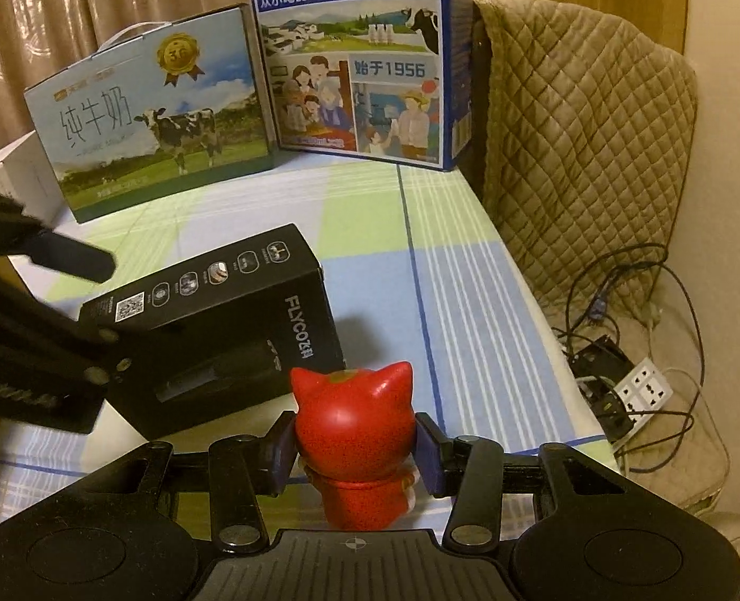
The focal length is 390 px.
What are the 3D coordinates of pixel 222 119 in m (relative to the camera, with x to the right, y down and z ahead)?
(-0.157, -0.198, 0.374)

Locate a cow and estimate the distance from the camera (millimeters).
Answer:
[155, 114], 347 millimeters

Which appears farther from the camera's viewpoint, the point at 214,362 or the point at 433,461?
the point at 214,362

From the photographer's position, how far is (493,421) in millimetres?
196

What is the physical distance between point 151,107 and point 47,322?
1.168 feet

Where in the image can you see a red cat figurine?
(356, 427)

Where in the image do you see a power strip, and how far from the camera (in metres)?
(641, 394), 0.454 metres

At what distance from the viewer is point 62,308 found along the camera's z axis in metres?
0.289

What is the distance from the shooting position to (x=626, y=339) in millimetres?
620

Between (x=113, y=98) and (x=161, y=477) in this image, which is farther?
(x=113, y=98)

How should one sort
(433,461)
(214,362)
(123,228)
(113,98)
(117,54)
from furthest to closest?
1. (123,228)
2. (113,98)
3. (117,54)
4. (214,362)
5. (433,461)

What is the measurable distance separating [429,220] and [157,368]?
0.806 ft

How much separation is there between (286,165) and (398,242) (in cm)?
20.5

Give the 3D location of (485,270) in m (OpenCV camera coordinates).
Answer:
(0.085, -0.023, 0.283)

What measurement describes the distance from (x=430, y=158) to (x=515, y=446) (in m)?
0.305

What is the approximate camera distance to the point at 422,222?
13.02 inches

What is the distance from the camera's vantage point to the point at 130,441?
196 millimetres

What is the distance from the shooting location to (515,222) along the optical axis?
20.61 inches

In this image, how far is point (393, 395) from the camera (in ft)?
0.391

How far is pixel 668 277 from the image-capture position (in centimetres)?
59.6
